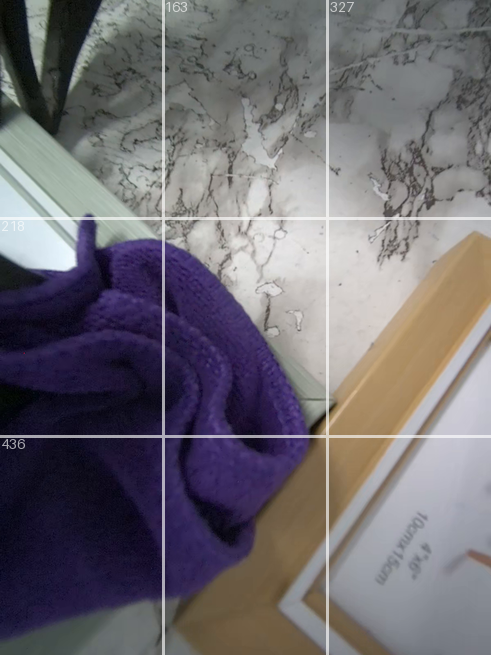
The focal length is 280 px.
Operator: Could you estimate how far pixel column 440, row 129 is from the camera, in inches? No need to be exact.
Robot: 5in.
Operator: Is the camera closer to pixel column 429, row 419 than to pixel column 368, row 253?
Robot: Yes.
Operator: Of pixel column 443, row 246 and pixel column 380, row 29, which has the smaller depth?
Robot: Pixel column 443, row 246.
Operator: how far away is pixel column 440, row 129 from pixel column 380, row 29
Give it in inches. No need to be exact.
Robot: 3in.
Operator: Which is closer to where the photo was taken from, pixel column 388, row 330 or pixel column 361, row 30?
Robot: Pixel column 388, row 330.
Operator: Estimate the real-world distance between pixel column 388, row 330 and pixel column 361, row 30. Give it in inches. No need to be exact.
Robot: 7in.
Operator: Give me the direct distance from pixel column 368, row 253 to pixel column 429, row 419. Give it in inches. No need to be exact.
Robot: 3in.
